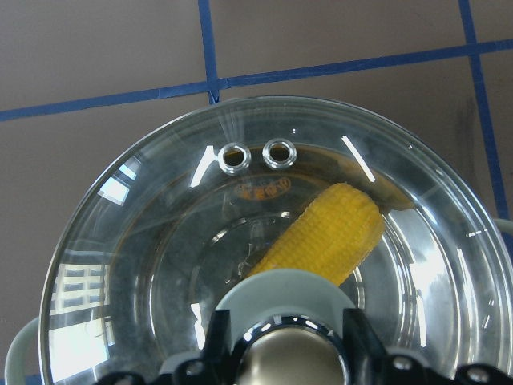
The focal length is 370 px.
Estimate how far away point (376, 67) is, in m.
0.339
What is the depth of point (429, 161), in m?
0.201
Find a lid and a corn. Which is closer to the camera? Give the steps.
Lid: at (173, 224), depth ≈ 26.2 cm
Corn: at (339, 228), depth ≈ 23.3 cm
Compare the depths: 23.3 < 26.2
Closer: corn
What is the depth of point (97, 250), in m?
0.211
